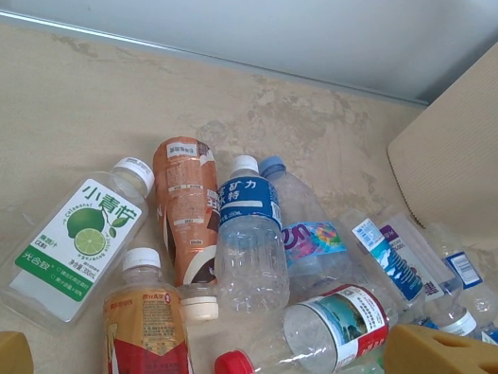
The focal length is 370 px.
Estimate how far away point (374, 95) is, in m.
0.730
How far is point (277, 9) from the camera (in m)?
0.614
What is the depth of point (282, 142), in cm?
51.3
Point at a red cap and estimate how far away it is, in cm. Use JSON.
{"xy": [234, 371], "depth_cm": 27.4}
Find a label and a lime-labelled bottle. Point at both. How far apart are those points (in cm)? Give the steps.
Label: at (73, 251), depth ≈ 26.6 cm
Lime-labelled bottle: at (47, 281), depth ≈ 24.6 cm
Offset across the image ≈ 2.1 cm
Depth offset = 26.6 - 24.6 = 2.0 cm
Distance = √(offset across the image² + depth offset²) = √(2.1² + 2.0²) = 2.9 cm
